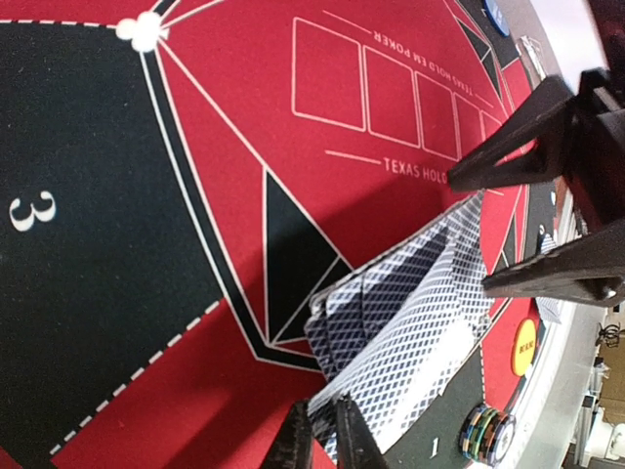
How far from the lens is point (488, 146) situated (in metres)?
0.137

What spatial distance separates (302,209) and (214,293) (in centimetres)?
4.1

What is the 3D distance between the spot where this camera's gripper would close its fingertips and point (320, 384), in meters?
0.023

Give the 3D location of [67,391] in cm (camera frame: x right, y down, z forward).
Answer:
(-7.1, 4.1, 6.6)

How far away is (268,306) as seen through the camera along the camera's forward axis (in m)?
0.104

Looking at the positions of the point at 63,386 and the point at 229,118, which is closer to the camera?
the point at 63,386

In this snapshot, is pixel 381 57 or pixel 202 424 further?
pixel 381 57

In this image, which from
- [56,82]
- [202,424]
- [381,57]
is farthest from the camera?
[381,57]

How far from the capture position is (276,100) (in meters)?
0.107

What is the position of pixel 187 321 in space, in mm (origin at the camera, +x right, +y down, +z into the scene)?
(-39, 23, 89)

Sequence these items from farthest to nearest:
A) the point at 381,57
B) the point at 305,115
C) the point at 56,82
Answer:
1. the point at 381,57
2. the point at 305,115
3. the point at 56,82

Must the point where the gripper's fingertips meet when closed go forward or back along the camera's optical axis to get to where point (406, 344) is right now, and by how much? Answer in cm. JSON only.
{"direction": "forward", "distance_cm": 1.9}

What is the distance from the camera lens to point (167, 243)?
8.6 cm

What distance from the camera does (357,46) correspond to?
13.1cm

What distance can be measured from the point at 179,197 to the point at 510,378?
26.5cm

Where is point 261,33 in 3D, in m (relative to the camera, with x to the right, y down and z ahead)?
(-0.022, -0.078, 0.103)

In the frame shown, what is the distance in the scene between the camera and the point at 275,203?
107 mm

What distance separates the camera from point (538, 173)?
0.154 metres

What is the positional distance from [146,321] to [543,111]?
6.86 inches

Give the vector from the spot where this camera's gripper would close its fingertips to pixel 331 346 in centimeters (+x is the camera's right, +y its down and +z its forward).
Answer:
(0.2, -1.9, 1.0)

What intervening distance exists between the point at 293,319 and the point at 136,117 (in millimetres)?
82

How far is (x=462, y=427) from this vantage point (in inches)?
7.07

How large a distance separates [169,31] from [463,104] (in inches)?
6.77

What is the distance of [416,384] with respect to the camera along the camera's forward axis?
4.46 inches

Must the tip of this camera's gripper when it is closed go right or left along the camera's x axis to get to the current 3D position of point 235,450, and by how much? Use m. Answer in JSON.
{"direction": "left", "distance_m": 0.030}

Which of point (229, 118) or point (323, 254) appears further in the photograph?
point (323, 254)

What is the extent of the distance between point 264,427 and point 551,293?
0.132 metres
